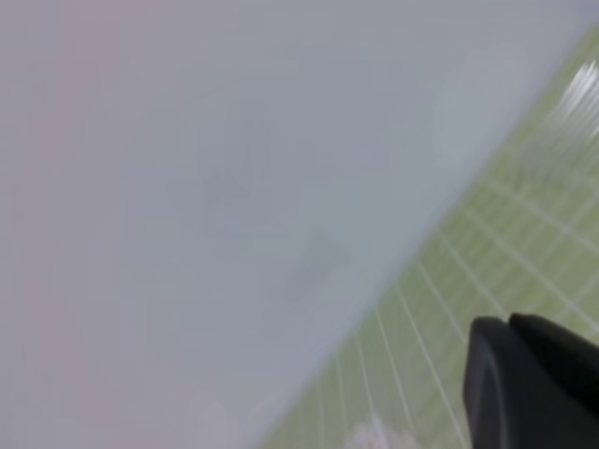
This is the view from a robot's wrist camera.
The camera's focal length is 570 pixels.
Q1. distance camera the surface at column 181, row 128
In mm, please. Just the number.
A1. 739

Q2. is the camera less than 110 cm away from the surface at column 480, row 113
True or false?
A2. true

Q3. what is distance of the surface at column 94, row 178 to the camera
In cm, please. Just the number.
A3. 75.5

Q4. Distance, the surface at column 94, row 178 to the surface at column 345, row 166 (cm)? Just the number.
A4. 33.3

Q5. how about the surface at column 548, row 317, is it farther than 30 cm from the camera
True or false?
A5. true

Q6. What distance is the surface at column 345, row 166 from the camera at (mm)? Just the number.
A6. 762

